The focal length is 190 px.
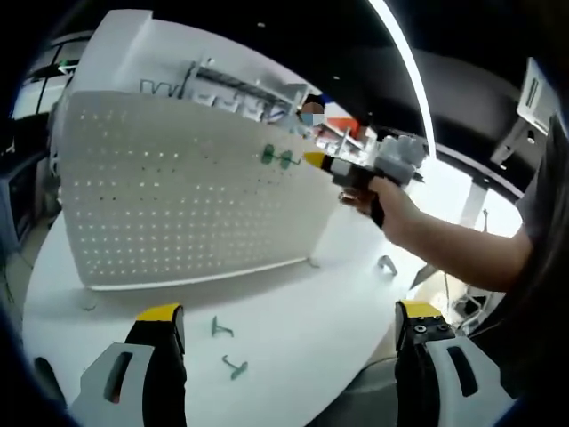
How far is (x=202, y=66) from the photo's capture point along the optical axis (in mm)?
1399

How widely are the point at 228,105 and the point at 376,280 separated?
2210mm

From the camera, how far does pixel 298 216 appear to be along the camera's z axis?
529 millimetres

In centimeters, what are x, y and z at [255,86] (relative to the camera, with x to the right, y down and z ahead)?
(-40.7, -169.1, 200.4)

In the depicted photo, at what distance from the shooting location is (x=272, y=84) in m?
2.56

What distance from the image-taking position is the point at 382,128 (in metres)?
4.20

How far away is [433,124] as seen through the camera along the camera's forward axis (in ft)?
8.96

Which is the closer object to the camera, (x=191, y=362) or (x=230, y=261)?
(x=191, y=362)

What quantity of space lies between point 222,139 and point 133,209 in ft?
0.65

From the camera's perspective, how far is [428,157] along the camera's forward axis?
4.13 m

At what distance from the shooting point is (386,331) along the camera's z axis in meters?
0.41

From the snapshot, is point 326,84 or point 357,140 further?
point 357,140

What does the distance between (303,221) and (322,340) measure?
0.33 meters

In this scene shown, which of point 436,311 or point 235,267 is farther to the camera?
point 235,267

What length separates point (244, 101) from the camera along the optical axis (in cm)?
243.2

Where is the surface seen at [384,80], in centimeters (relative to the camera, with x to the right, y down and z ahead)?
(160.8, -225.6, 219.8)

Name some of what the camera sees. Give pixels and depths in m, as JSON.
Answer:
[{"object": "small metal bracket", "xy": [386, 264], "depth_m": 0.801}, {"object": "white table", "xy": [292, 330], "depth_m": 0.361}]

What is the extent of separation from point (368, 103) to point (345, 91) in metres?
0.61
